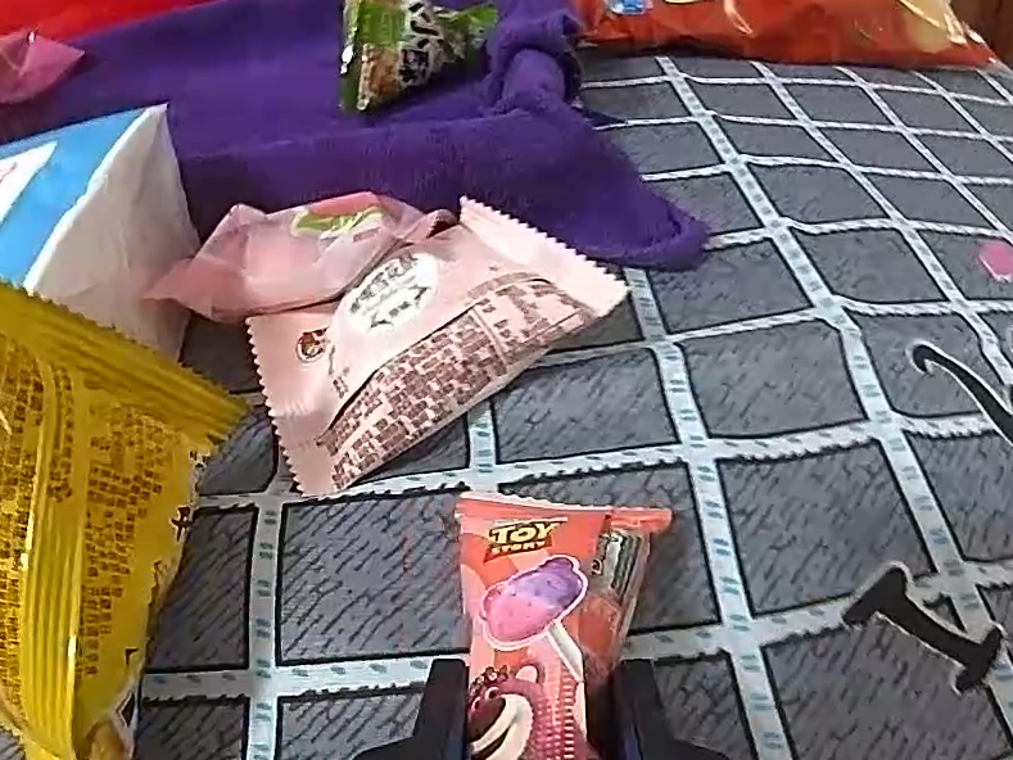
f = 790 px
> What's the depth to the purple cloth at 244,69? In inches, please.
12.3 inches
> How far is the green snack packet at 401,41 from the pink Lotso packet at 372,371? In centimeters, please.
17.2 centimeters
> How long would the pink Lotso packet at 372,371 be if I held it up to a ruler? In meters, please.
0.074 meters
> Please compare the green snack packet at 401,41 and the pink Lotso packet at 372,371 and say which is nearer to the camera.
the pink Lotso packet
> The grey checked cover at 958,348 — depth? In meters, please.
0.173 meters
